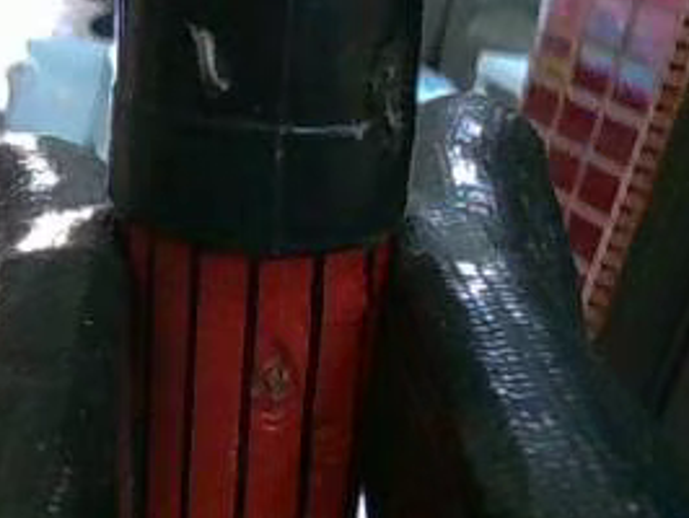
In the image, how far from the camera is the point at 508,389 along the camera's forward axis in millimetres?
66

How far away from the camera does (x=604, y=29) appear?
3.276 feet

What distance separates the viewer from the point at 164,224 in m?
0.075

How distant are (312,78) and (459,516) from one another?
2.9cm

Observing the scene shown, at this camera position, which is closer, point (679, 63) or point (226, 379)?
point (226, 379)

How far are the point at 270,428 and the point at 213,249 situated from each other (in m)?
0.015

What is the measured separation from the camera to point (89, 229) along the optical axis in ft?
0.260

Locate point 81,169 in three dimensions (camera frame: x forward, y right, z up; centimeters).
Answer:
(9.4, -2.4, 0.8)

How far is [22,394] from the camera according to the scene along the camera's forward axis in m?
0.063

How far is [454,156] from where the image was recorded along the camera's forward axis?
8.9cm

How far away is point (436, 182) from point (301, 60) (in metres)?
0.020

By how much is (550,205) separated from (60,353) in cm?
5.2

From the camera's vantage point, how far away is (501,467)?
6.2cm

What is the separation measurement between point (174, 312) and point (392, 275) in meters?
0.016

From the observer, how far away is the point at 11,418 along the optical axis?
0.061m

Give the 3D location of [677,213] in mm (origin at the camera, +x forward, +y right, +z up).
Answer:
(1009, 292, 44)

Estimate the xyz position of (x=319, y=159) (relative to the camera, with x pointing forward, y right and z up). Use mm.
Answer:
(73, -2, 7)

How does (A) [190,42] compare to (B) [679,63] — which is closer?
(A) [190,42]

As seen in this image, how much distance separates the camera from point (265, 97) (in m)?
0.071
